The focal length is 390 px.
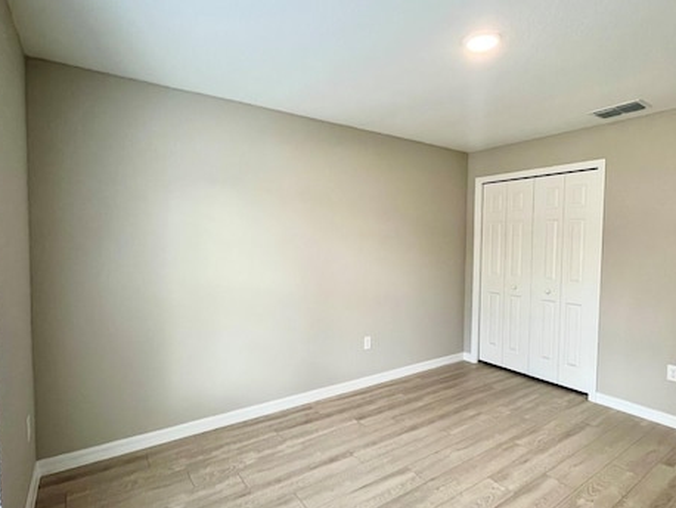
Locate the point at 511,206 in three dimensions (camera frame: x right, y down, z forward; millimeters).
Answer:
(1780, -486, 3889)

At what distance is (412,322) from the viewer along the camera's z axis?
394 centimetres

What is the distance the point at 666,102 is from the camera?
2.64 meters

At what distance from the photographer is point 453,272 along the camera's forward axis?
426 centimetres

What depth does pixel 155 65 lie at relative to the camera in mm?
2334

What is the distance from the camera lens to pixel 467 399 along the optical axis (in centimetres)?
329

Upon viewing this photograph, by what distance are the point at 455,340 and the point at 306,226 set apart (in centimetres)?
227

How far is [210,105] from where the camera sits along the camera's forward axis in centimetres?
278

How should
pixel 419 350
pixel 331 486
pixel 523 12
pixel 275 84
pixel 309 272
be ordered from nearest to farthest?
pixel 523 12 < pixel 331 486 < pixel 275 84 < pixel 309 272 < pixel 419 350

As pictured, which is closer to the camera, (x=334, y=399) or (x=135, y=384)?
(x=135, y=384)

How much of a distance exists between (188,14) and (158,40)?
1.11 ft

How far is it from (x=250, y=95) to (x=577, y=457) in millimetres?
3226

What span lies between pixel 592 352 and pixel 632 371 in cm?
31

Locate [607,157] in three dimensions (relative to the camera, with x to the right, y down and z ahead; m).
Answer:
(2.25, -0.80, 3.14)

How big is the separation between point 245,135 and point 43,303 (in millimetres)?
1647

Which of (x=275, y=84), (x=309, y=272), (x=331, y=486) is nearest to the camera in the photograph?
(x=331, y=486)

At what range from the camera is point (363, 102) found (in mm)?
2845

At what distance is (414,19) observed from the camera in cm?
178

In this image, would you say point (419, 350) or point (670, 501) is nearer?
point (670, 501)

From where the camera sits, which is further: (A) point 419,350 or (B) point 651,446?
(A) point 419,350

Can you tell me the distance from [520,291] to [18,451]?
3.86 metres

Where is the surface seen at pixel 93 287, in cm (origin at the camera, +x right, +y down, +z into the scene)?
(-147, 20, 245)

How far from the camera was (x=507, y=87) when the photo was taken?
2.49m
